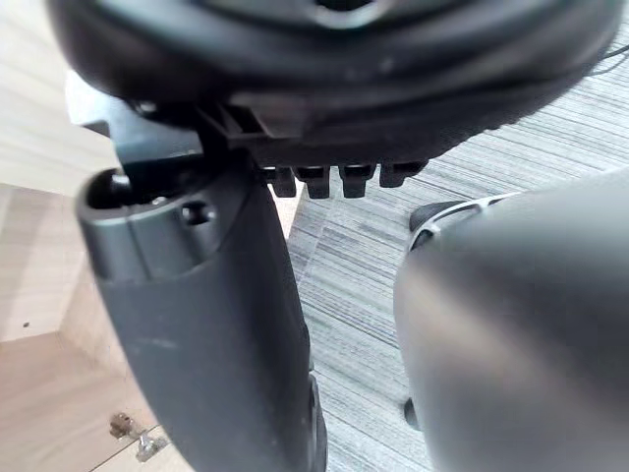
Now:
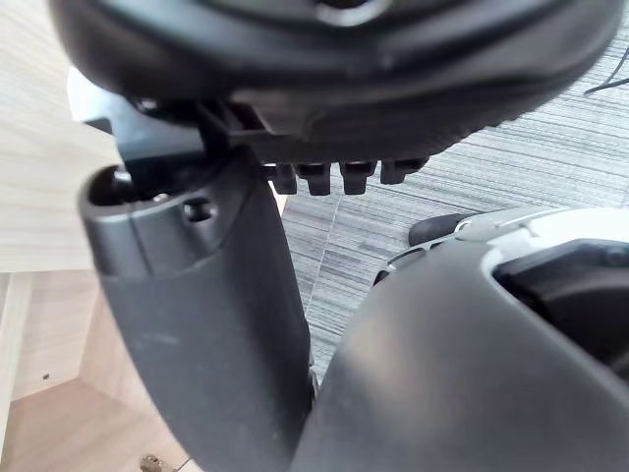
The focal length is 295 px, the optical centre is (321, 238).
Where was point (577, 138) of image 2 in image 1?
[592, 137]
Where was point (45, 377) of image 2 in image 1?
[25, 325]
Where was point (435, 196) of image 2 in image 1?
[442, 182]
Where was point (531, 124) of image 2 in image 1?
[548, 119]
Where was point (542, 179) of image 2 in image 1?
[552, 175]
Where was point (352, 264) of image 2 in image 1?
[349, 244]
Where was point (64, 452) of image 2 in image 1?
[33, 400]
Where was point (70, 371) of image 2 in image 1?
[51, 323]
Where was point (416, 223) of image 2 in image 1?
[418, 208]
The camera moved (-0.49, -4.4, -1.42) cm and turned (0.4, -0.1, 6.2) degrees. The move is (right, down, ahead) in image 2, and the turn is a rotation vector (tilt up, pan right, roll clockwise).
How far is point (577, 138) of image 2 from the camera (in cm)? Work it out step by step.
Match in image 1: (592, 137)
Lens distortion: small
Corrected for the turn = (592, 137) rotated by (-0.4, 0.1, -6.2) degrees = (580, 110)
Disparity in y = 110 - 138 = -28 px
Pixels from centre = 110 - 238 = -128 px
Depth = (focal length × move down - pixels from centre × move ahead) / disparity = (295 × (-4.4) - (-128) × (-1.42)) / (-28) = (-1298 - 181.76) / (-28) = -1479.76 / (-28) = 52.8 cm
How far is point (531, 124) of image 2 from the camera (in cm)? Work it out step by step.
Match in image 1: (548, 119)
Lens distortion: small
Corrected for the turn = (548, 119) rotated by (-0.4, 0.1, -6.2) degrees = (534, 97)
Disparity in y = 97 - 124 = -27 px
Pixels from centre = 97 - 238 = -141 px
Depth = (focal length × move down - pixels from centre × move ahead) / disparity = (295 × (-4.4) - (-141) × (-1.42)) / (-27) = (-1298 - 200.22) / (-27) = -1498.22 / (-27) = 55.5 cm
